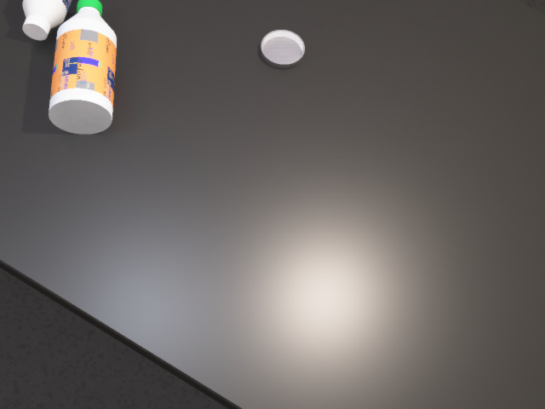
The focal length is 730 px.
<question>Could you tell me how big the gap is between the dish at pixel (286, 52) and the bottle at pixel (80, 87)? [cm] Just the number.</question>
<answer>18</answer>
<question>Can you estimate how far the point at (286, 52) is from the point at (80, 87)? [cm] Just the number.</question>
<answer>27</answer>
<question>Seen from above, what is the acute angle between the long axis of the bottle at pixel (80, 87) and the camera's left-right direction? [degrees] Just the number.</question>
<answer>87</answer>
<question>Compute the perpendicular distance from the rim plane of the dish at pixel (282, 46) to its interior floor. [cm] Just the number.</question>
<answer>1</answer>
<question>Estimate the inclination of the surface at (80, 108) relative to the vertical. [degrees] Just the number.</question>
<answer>0</answer>
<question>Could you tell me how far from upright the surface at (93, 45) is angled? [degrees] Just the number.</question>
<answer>67</answer>
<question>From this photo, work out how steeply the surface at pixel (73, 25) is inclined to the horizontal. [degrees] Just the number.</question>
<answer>17</answer>
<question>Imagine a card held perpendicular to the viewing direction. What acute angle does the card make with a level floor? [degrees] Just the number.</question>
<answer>28</answer>
